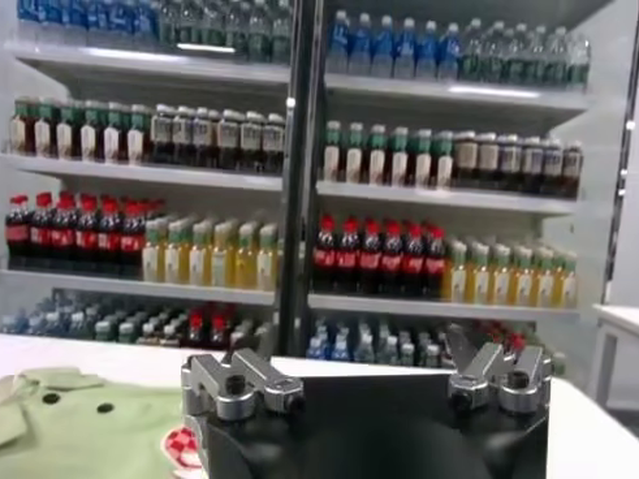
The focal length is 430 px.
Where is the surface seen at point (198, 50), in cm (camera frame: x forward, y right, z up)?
(143.3, -38.9, 61.3)

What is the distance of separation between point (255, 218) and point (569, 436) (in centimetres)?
136.0

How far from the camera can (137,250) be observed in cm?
142.3

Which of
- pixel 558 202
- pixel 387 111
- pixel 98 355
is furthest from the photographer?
pixel 387 111

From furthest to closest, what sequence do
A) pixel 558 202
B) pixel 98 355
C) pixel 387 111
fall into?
pixel 387 111 → pixel 558 202 → pixel 98 355

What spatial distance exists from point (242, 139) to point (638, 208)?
5.820 feet

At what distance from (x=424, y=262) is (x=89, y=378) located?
1.05 m

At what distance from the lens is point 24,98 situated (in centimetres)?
144.2

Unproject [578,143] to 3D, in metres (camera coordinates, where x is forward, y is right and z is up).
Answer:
(1.365, 0.859, 0.317)

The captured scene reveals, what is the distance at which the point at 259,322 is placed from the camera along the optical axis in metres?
1.56

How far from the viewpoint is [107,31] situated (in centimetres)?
143.2

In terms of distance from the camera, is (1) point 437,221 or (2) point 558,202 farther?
(1) point 437,221

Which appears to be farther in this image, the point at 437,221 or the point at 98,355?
the point at 437,221

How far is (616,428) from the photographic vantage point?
499 mm

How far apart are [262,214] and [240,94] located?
1.458ft

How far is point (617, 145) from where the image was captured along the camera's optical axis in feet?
4.06

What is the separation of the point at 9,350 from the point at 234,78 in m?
1.04

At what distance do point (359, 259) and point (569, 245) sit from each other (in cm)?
73.6

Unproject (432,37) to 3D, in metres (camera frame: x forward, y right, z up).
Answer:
(1.384, 0.370, 0.659)

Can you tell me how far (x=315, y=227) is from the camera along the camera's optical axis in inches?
56.02

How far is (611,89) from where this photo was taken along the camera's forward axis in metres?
1.28

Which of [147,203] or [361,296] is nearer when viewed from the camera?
[361,296]

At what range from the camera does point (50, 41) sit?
1.45 metres
